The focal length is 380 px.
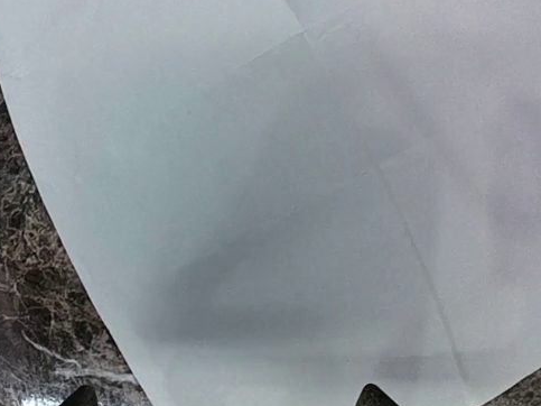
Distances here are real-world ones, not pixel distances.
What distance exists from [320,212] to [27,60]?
0.112 meters

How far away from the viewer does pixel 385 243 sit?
0.105 metres

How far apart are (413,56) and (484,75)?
0.024 m

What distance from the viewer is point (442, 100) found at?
4.04 inches

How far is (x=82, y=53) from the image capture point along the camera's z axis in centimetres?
10.9

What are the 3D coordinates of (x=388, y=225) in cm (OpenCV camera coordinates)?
(3.3, 0.6, 10.5)

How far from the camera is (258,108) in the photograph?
0.106 m

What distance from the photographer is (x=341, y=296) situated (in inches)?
4.19

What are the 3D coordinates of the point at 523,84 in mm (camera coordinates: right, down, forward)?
(81, -37, 100)

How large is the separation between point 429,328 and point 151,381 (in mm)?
89

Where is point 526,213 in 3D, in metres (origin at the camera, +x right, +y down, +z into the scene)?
(0.080, 0.003, 0.102)

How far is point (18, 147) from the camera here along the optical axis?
0.112m

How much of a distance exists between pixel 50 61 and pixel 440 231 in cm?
13.6

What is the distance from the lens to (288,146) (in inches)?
4.17

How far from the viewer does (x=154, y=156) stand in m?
0.109

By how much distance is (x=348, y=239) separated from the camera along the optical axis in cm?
10.6

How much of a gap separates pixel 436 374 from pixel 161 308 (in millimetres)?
88

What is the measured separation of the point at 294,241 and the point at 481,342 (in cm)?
6.9
